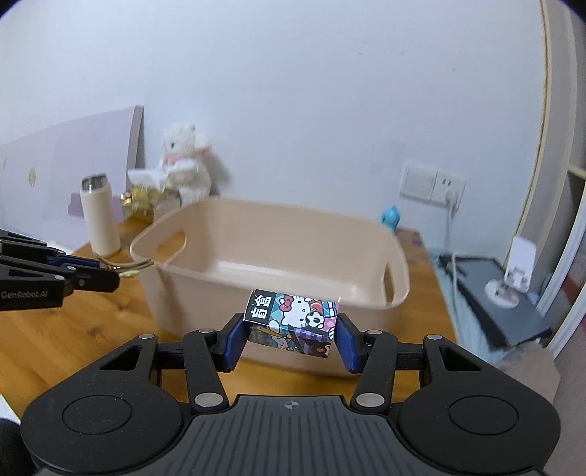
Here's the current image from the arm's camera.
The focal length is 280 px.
(1) How long is the box?
[A] 4.5 cm [B] 12.4 cm [C] 7.5 cm
Solution: [A] 4.5 cm
